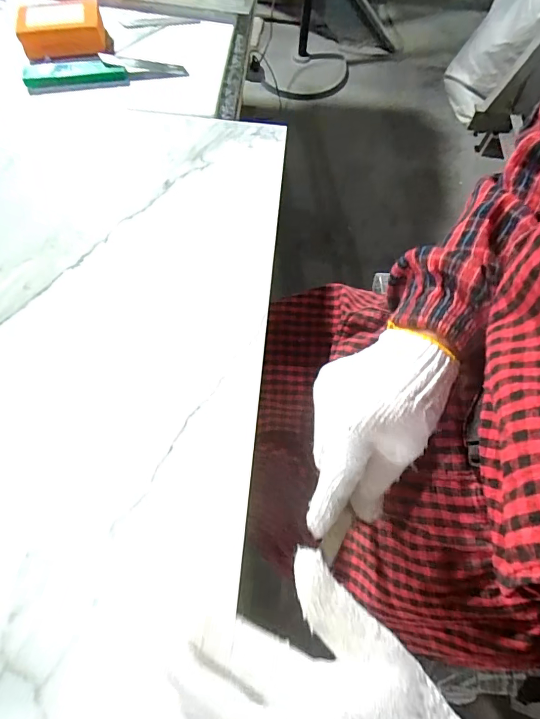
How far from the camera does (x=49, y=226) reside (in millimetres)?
369

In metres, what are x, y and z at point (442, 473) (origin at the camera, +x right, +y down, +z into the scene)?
(0.119, 0.078, 0.272)

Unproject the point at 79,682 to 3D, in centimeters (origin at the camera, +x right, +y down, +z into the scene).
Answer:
(-11.3, 19.2, 23.8)

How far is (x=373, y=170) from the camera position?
1465 mm

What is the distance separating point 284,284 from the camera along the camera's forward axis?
4.416 feet

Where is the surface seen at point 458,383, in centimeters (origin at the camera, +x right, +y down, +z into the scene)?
(13.5, 1.7, 28.1)

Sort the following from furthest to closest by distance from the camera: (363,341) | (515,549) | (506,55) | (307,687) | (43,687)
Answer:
(506,55) > (363,341) > (43,687) > (307,687) > (515,549)

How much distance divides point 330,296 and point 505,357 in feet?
0.821

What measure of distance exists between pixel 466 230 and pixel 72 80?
1.560 ft

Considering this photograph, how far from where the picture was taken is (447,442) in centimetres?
27.3

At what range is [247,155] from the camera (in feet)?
1.383

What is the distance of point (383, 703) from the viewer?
19.3cm

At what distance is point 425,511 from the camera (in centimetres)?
27.9

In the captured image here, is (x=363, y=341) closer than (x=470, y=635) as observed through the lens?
No

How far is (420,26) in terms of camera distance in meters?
1.885

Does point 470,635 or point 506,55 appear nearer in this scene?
point 470,635

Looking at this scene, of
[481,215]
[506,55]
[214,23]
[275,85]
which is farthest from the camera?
[275,85]

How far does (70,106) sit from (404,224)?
1269 mm

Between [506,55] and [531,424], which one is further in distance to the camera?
[506,55]

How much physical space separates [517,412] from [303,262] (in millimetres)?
1266

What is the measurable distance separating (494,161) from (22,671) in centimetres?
187.2

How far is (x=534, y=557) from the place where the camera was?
0.149 meters

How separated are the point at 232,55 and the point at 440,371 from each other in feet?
1.644
